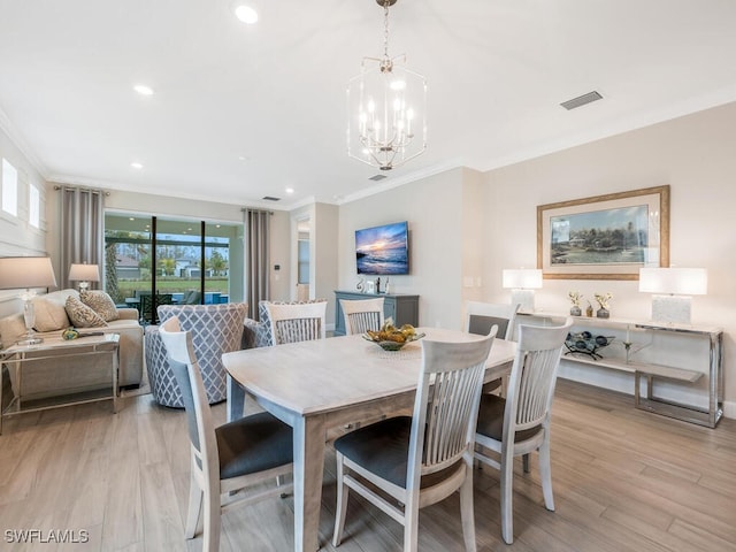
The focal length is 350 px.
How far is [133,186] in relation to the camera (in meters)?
6.09

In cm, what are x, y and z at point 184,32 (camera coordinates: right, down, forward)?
(-119, -158, 226)

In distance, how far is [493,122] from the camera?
3.60 m

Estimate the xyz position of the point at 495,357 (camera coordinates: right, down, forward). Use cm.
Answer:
(72, 46, 198)

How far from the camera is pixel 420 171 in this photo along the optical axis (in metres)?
5.18

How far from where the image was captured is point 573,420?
117 inches

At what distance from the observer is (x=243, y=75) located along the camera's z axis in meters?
2.76

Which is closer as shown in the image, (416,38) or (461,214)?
(416,38)

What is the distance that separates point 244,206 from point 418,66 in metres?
5.60

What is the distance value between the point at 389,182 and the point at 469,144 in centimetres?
185

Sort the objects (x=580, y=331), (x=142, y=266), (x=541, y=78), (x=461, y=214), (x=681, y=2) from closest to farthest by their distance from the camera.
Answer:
(x=681, y=2)
(x=541, y=78)
(x=580, y=331)
(x=461, y=214)
(x=142, y=266)

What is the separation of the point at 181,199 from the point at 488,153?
558 cm

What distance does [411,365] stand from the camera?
183 cm

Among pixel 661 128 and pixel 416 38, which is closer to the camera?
pixel 416 38

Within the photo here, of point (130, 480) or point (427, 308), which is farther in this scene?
point (427, 308)

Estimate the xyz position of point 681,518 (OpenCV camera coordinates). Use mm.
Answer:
(1613, 1246, 1793)

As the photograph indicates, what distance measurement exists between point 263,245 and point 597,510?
22.6 ft

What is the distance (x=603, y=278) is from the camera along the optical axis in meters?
3.73

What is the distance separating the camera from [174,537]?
5.34ft

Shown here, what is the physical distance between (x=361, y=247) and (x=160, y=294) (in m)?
4.26

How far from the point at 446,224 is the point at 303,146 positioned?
216cm

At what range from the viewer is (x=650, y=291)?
3.04 m

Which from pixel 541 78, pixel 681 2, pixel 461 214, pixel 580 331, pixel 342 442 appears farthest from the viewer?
pixel 461 214
